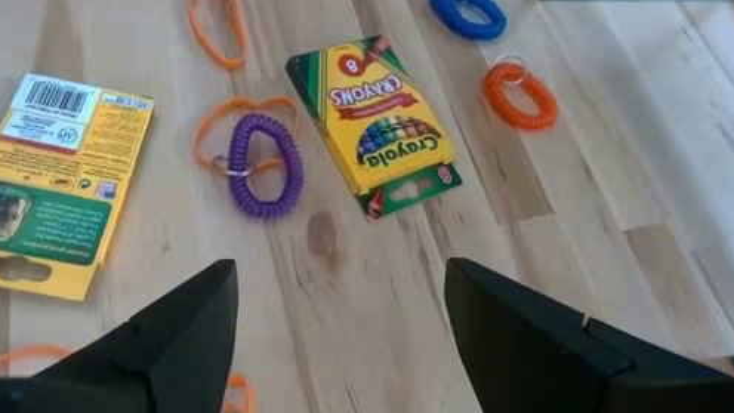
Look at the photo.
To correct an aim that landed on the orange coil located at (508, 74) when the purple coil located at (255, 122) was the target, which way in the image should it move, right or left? Left
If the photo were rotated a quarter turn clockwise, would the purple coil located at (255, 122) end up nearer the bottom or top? Top
